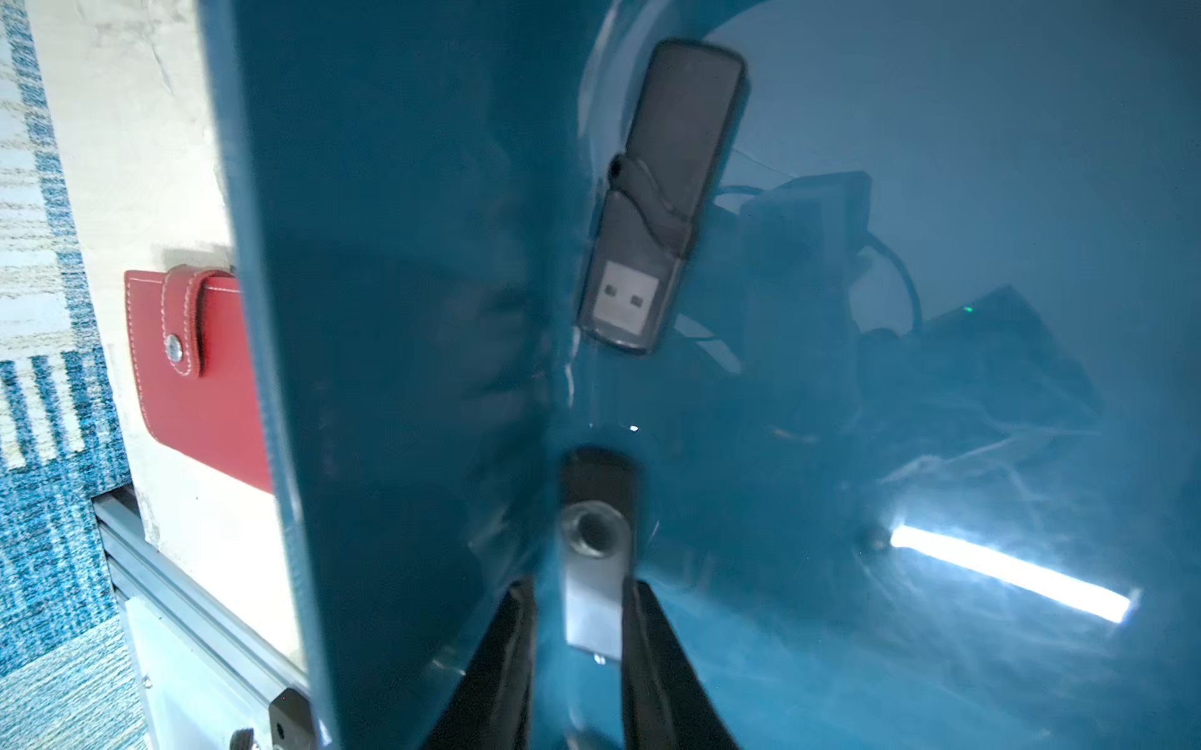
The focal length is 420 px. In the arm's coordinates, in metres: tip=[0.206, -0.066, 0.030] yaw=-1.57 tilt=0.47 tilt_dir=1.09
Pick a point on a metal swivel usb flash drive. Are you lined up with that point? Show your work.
Metal swivel usb flash drive: at (595, 552)
Spot straight below the gripper: (591, 589)
Gap right in the image ≈ 0.001 m
Gap up in the image ≈ 0.010 m
Image right, in the arm's axes = (cos(yaw), sin(yaw)) = (cos(-1.57), sin(-1.57)) = (0.001, -1.000)
Image up, in the arm's axes = (-sin(yaw), cos(yaw)) = (1.000, 0.001)
Move = gap right × image right + gap up × image up = 0.001 × (0.001, -1.000) + 0.010 × (1.000, 0.001) = (0.010, -0.001) m
Target = tip + move = (0.206, -0.066) + (0.010, -0.001) = (0.216, -0.067) m
Length of the move = √(0.010² + (-0.001)²) = 0.010 m
Lined up (within 0.02 m)? 0.010 < 0.02, so yes
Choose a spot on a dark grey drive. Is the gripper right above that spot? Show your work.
Dark grey drive: at (655, 195)
Spot straight below the gripper: (591, 589)
Gap right in the image ≈ 0.011 m
Gap up in the image ≈ 0.081 m
Image right, in the arm's axes = (cos(yaw), sin(yaw)) = (cos(-1.57), sin(-1.57)) = (0.001, -1.000)
Image up, in the arm's axes = (-sin(yaw), cos(yaw)) = (1.000, 0.001)
Move = gap right × image right + gap up × image up = 0.011 × (0.001, -1.000) + 0.081 × (1.000, 0.001) = (0.081, -0.011) m
Target = tip + move = (0.206, -0.066) + (0.081, -0.011) = (0.287, -0.077) m
Length of the move = √(0.081² + (-0.011)²) = 0.082 m
Lined up (within 0.02 m)? 0.082 ≥ 0.02, so no
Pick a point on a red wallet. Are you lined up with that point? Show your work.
Red wallet: at (194, 376)
Spot straight below the gripper: (591, 589)
Gap right in the image ≈ -0.153 m
Gap up in the image ≈ 0.031 m
Image right, in the arm's axes = (cos(yaw), sin(yaw)) = (cos(-1.57), sin(-1.57)) = (0.001, -1.000)
Image up, in the arm's axes = (-sin(yaw), cos(yaw)) = (1.000, 0.001)
Move = gap right × image right + gap up × image up = -0.153 × (0.001, -1.000) + 0.031 × (1.000, 0.001) = (0.031, 0.153) m
Target = tip + move = (0.206, -0.066) + (0.031, 0.153) = (0.237, 0.087) m
Length of the move = √(0.031² + 0.153²) = 0.156 m
Lined up (within 0.02 m)? 0.156 ≥ 0.02, so no
